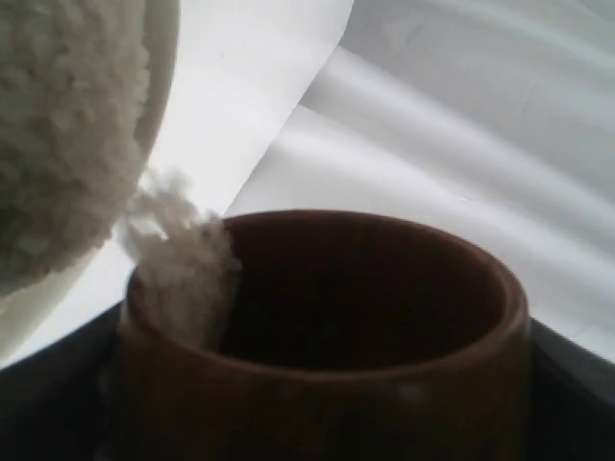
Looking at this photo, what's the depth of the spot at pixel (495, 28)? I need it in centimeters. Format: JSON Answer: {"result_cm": 92.6}
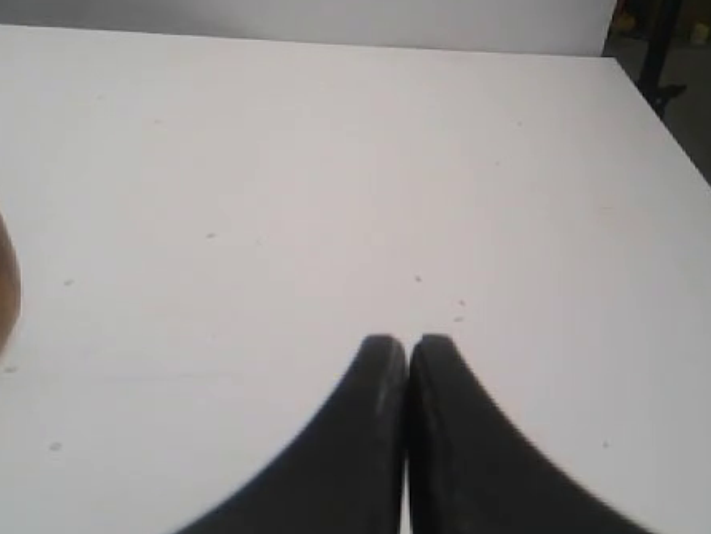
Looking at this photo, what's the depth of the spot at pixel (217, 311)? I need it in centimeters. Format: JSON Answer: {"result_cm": 39.8}
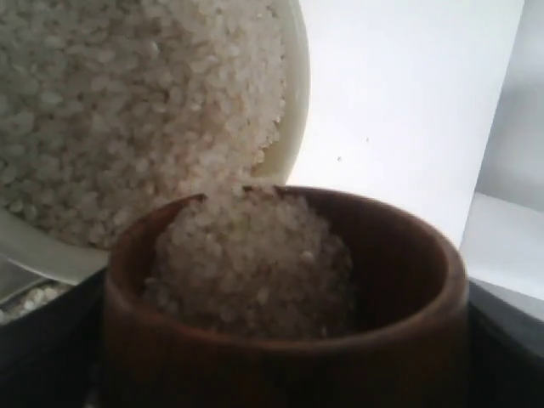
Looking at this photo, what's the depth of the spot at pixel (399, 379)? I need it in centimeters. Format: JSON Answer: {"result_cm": 6.8}
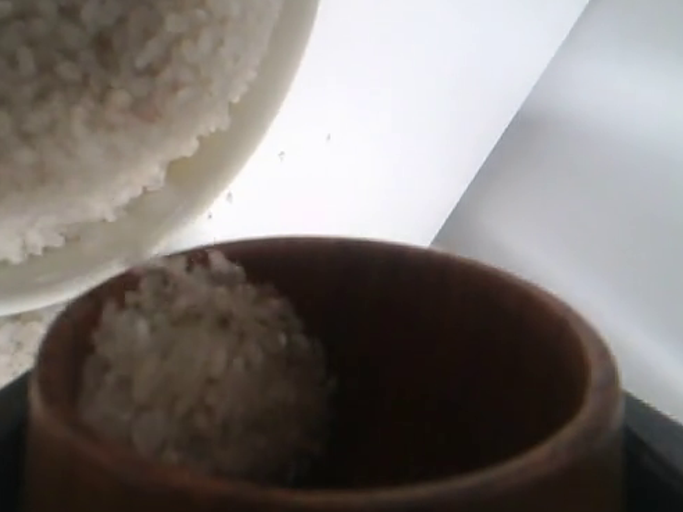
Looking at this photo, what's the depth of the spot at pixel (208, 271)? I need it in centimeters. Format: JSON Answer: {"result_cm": 11.9}
